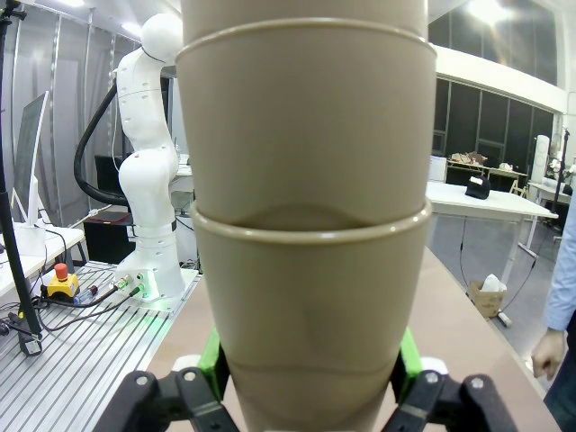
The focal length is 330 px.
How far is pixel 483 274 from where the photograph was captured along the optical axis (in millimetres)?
2868

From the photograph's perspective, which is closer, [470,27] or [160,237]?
[160,237]

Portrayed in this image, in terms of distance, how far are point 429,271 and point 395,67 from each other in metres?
0.79

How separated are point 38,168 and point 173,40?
3.40m

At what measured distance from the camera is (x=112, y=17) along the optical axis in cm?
314.4

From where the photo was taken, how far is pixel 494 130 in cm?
572.2

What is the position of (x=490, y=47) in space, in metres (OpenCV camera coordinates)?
(4.119, -3.683, 4.789)

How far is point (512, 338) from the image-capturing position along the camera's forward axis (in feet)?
6.27

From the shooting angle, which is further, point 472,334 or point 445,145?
point 445,145

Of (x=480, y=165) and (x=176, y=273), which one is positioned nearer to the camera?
(x=176, y=273)

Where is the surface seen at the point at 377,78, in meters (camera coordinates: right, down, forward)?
(0.019, -0.032, 0.062)

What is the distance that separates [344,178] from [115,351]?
2.380ft

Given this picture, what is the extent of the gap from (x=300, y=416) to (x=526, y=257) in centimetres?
463.2

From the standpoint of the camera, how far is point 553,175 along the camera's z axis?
4941 millimetres

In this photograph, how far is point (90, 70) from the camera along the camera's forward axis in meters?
3.40

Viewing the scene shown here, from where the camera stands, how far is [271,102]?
6.3 cm

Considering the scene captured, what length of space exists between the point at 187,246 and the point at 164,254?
2.03 metres

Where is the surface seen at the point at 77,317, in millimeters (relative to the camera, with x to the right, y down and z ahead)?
(-545, 229, 684)

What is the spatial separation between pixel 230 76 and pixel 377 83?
32mm

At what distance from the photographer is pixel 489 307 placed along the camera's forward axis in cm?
209.9

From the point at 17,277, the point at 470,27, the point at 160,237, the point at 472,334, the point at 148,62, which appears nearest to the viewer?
the point at 17,277

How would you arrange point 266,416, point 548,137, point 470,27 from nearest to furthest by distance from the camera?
point 266,416
point 470,27
point 548,137

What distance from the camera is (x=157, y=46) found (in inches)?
22.98
